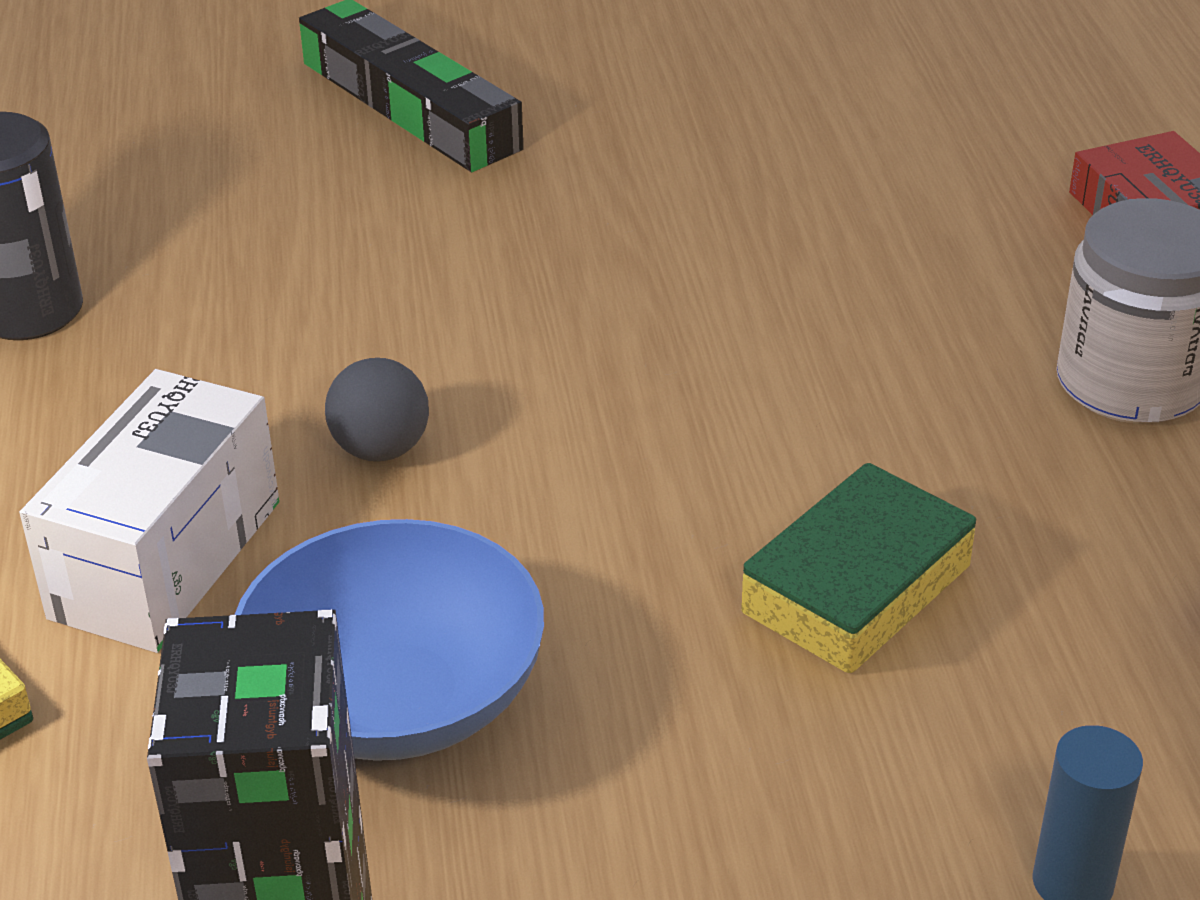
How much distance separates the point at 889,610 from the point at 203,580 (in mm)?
346

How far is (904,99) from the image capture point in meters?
1.44

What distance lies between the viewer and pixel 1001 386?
1.18m

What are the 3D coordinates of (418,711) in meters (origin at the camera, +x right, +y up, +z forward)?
(-0.087, -0.125, 0.983)

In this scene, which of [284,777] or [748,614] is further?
[748,614]

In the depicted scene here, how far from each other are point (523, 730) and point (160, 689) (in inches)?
10.80

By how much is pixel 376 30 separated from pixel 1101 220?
559 mm

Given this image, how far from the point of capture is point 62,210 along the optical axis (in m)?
1.20

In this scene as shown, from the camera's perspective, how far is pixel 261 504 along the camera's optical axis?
3.569 ft

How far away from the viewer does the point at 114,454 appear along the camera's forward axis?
102.6cm

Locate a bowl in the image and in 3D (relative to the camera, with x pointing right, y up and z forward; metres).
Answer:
(414, 627), at (-0.092, -0.088, 1.026)

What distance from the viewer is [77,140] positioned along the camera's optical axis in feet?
4.61

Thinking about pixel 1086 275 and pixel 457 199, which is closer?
pixel 1086 275

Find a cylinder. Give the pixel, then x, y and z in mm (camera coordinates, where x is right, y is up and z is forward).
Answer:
[1087, 814], at (202, -151, 852)

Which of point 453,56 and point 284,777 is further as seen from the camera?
point 453,56

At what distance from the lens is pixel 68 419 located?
116.6cm

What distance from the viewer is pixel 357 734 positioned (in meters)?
0.91

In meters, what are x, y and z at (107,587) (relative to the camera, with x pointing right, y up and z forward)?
(-0.240, -0.067, 1.003)

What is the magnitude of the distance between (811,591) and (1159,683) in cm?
17.4
